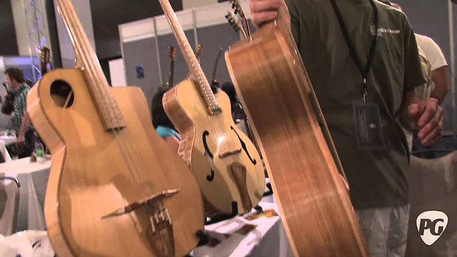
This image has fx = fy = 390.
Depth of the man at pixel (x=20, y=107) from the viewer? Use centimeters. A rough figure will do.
366 cm
